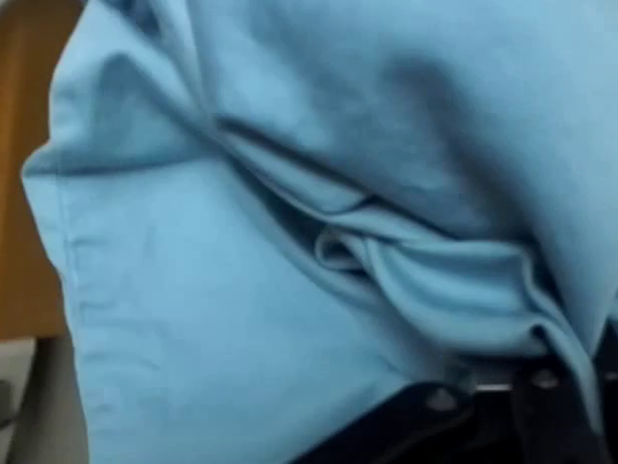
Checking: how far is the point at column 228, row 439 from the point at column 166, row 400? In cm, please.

Straight line: 1.3 cm.

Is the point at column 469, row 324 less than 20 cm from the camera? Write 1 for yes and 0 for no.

1

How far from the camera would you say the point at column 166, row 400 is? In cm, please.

Maybe 13.6 cm.

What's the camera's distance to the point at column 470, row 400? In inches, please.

Somewhere near 4.7 in.

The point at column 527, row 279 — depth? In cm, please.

Approximately 12.1 cm.

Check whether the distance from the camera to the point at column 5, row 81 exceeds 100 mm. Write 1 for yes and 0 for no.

1

